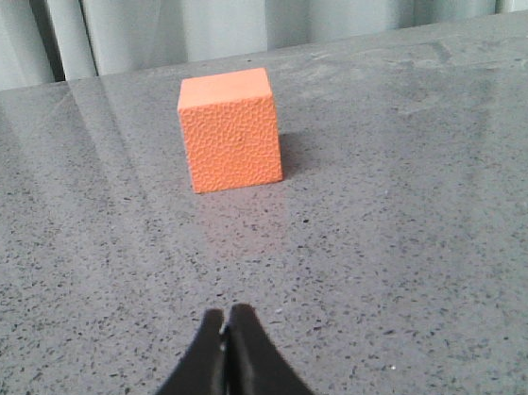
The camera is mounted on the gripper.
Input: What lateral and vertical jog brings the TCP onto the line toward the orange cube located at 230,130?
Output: Left 2 millimeters / up 19 millimeters
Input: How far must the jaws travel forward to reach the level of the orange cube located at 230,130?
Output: Approx. 192 millimeters
